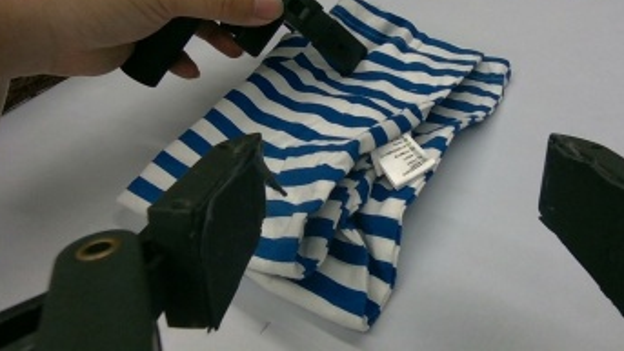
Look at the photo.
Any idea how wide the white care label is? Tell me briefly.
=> About 2.5 cm across.
